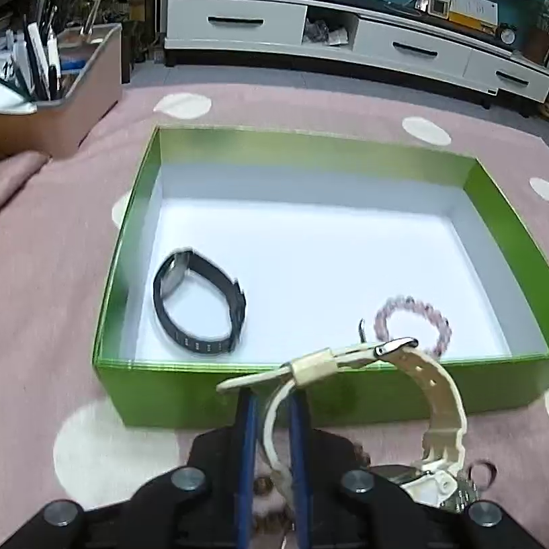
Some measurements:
If you ran np.fliplr on the photo, which side would the pen holder @ 55,131 appear on, left or right?

Right.

If this photo were printed as a transparency, would the pen holder @ 55,131 appear on the right or left when viewed face-down?

Right.

